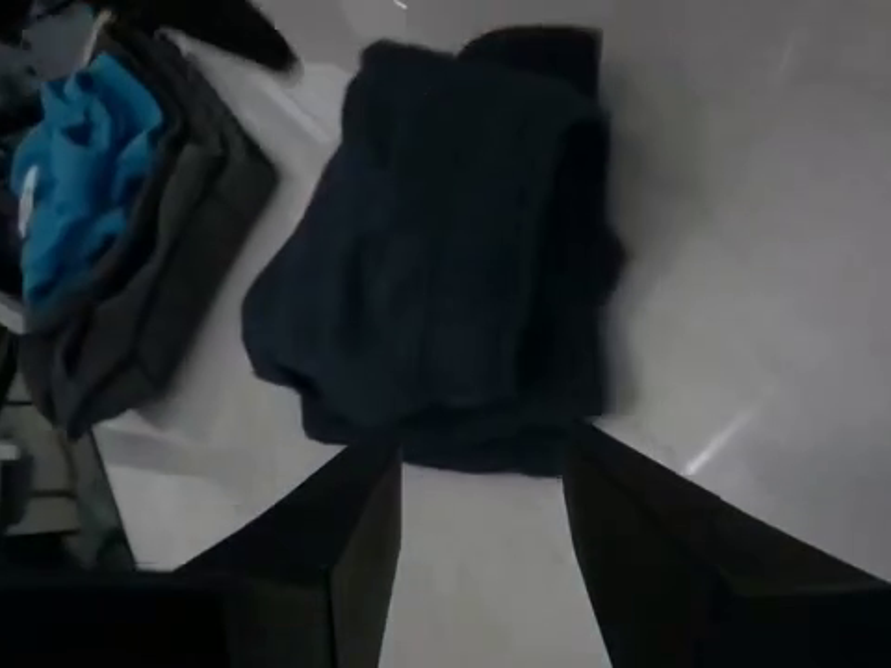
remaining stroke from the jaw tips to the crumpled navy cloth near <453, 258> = 114 mm
